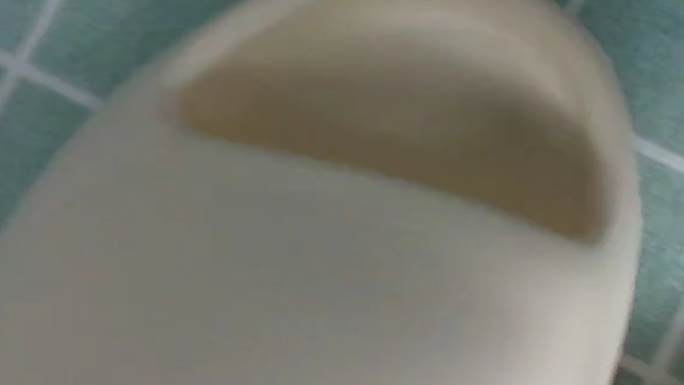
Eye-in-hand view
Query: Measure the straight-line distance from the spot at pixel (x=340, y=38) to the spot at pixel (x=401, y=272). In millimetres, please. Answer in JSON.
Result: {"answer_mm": 55}
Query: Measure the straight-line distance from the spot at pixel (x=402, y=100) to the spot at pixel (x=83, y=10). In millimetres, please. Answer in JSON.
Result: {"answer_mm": 69}
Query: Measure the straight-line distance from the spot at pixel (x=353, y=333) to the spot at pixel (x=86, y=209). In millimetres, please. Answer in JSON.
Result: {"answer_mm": 48}
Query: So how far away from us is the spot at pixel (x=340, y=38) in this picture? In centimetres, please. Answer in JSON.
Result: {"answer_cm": 19.5}
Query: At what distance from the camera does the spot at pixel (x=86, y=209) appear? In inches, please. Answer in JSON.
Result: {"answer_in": 6.7}
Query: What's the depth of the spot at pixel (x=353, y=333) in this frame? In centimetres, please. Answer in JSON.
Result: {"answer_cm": 15.4}
